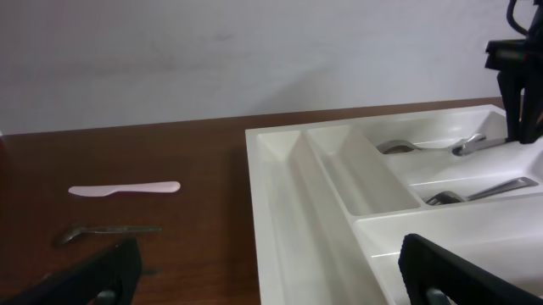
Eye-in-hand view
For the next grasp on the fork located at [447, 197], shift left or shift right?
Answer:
Right, as far as I can tell.
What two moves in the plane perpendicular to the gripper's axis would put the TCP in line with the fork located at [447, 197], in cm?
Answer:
Aligning the claw with the fork located at [447, 197] in the gripper's frame takes 22.0 cm right and 12.9 cm down.
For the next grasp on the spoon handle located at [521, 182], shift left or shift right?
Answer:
Right, as far as I can tell.
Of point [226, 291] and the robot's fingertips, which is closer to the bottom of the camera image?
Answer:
Point [226, 291] is nearer the bottom of the camera image than the robot's fingertips.
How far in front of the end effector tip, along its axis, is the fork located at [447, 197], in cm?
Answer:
21.3 cm ahead.
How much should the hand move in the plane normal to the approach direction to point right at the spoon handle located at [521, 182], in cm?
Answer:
In the gripper frame, pointing the fingers straight at the spoon handle located at [521, 182] calls for a shift of 33.8 cm right and 12.6 cm down.
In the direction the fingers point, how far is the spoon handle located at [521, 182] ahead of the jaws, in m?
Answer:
The spoon handle located at [521, 182] is 0.244 m ahead.
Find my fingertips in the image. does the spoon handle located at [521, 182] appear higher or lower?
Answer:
The spoon handle located at [521, 182] is higher in the image.
